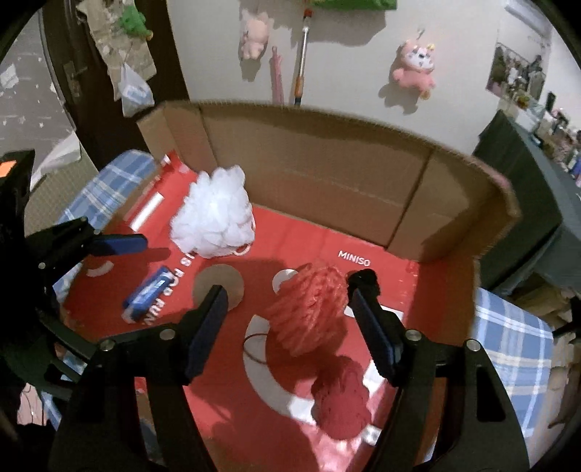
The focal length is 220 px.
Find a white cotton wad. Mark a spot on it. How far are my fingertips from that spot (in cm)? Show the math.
Where the fingertips would meet: pixel (290, 293), depth ≈ 12.9 cm
White cotton wad: pixel (212, 223), depth ≈ 20.5 cm
Ahead = object depth - fingertip depth = 20.5 - 12.9 = 7.6 cm
Right of the fingertips ≈ -7.3 cm
Down from the fingertips ≈ -4.4 cm
Total distance = sqrt(ahead^2 + right^2 + down^2) = sqrt(7.6^2 + (-7.3)^2 + (-4.4)^2) = 11.4 cm
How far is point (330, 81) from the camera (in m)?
0.888
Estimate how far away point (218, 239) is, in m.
0.214
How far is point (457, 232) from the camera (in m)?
0.159
